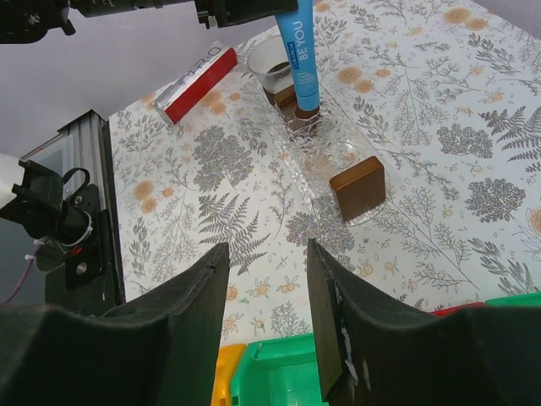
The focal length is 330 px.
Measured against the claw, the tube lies right.
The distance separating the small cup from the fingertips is 0.429 metres.
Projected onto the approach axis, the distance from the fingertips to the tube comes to 0.288 metres.
